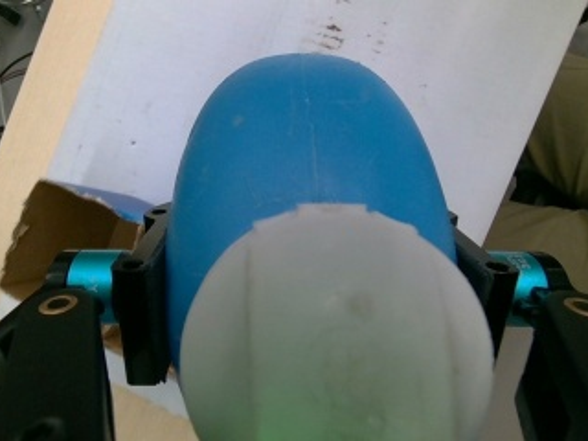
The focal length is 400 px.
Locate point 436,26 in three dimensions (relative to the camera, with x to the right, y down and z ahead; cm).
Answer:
(15.5, -21.3, 45.0)

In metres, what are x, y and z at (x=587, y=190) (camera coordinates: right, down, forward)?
(0.417, -0.043, 0.603)

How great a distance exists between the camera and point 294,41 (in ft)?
1.497

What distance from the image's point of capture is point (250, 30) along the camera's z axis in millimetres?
459

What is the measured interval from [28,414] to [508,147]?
48.8cm

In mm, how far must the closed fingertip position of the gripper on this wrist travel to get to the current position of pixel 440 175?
375

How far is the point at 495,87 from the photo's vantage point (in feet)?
1.466

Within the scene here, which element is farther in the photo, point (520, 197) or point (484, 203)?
point (520, 197)

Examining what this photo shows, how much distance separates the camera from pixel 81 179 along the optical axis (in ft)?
1.535

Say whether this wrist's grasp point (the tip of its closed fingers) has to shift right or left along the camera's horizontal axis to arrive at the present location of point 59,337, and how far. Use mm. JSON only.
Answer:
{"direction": "left", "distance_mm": 38}

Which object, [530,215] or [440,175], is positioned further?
[530,215]

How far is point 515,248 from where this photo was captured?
56.4 cm

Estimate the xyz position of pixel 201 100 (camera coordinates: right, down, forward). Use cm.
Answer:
(-11.0, -14.1, 46.1)

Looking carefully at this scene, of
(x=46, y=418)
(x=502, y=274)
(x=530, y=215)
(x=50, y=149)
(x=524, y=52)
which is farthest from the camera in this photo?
(x=530, y=215)

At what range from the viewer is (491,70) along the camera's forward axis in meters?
0.447

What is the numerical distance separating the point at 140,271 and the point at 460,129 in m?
0.440

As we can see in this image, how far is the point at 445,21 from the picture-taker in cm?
44.9

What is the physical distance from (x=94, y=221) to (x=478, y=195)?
41.1cm

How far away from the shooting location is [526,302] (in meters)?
0.088

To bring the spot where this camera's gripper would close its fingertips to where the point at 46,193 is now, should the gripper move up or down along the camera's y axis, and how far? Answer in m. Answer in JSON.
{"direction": "up", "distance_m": 0.030}

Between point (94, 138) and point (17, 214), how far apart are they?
0.148 m

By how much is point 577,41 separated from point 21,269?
1268mm

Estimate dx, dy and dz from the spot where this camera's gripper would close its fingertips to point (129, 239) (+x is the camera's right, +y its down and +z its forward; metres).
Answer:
(-0.194, 0.015, 0.341)

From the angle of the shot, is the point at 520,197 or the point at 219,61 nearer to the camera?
the point at 219,61

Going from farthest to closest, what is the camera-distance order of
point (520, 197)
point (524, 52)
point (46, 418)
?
point (520, 197) → point (524, 52) → point (46, 418)

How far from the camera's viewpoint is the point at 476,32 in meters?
0.448

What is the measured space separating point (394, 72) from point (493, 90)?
10.7 cm
